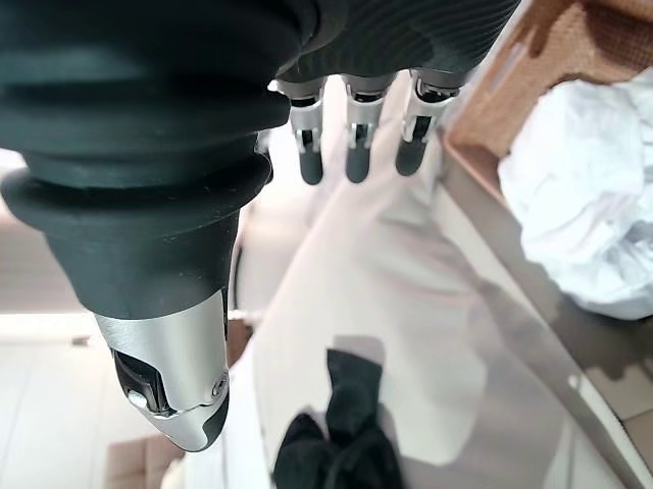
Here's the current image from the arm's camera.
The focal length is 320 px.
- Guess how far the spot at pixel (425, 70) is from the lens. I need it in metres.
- 0.124 m
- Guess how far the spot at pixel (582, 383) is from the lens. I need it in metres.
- 0.386 m
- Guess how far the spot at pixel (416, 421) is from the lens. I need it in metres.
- 0.384 m
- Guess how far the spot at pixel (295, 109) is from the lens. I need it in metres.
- 0.139 m
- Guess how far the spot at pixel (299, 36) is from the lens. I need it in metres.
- 0.062 m
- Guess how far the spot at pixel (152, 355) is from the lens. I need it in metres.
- 0.069 m
